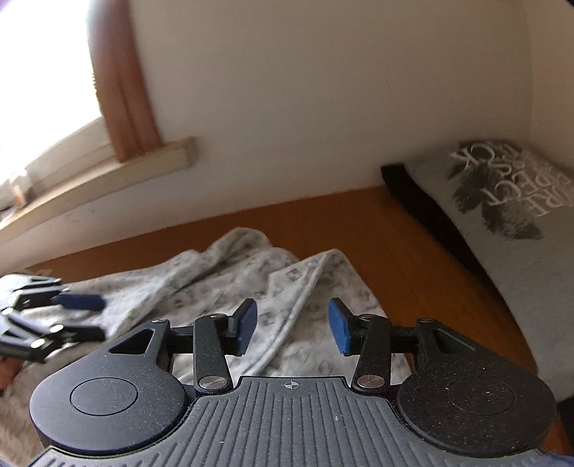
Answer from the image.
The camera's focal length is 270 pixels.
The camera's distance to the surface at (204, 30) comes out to 22 cm.
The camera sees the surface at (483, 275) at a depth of 19 cm.
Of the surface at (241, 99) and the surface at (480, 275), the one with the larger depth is the surface at (241, 99).
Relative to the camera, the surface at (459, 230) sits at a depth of 21 cm.
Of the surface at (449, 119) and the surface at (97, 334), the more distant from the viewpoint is the surface at (449, 119).
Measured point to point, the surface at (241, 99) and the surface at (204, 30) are 10 cm apart.
